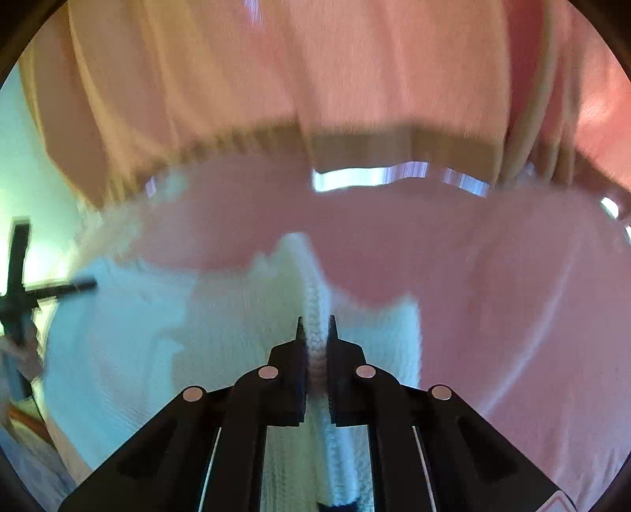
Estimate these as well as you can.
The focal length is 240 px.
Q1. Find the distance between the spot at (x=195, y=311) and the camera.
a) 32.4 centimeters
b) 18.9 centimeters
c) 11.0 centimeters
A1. b)

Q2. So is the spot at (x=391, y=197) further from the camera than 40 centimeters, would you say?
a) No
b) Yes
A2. a)

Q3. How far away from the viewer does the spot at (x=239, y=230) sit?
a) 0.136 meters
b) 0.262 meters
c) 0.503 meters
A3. b)

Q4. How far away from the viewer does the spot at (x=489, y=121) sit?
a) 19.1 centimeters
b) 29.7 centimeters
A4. a)

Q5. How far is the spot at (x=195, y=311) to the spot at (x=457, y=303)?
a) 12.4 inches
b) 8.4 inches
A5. b)

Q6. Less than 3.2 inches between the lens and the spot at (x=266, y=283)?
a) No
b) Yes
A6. a)

